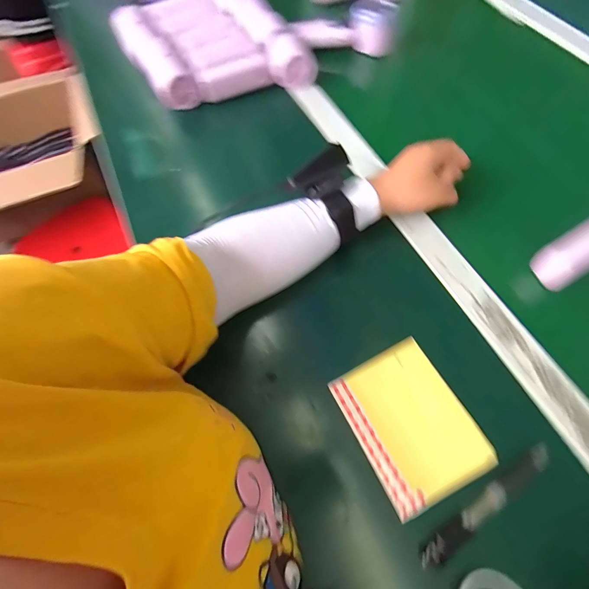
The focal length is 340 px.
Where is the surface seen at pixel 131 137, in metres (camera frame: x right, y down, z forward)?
(-0.248, -0.238, 0.511)

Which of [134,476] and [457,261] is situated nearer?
[134,476]

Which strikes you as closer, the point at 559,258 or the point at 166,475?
the point at 166,475

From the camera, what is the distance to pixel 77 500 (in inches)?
6.27

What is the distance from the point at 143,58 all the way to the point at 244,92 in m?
0.257

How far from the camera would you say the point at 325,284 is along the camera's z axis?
42.3 centimetres

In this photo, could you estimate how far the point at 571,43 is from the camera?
0.555 metres

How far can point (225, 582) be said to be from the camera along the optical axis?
191 mm

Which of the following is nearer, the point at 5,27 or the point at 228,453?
the point at 228,453

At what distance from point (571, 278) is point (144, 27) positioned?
737 millimetres

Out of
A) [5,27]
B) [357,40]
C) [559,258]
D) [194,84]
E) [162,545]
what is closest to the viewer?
[162,545]

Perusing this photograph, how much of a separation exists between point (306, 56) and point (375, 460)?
0.535 metres

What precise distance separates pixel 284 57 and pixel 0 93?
932 millimetres

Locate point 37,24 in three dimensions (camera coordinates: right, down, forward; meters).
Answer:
(-0.790, -0.831, 1.034)

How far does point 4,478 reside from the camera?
0.144 m

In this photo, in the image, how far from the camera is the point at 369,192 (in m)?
0.358

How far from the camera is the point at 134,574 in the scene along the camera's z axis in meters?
0.161

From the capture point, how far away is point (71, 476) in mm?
162

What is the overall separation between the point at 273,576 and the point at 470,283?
324 millimetres

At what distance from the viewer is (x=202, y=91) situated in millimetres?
512

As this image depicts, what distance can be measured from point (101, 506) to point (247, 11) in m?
0.684

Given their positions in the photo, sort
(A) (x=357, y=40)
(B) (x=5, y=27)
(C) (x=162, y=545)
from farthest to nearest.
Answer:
(B) (x=5, y=27), (A) (x=357, y=40), (C) (x=162, y=545)

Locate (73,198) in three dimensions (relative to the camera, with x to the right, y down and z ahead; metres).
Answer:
(-0.569, -0.248, 0.866)
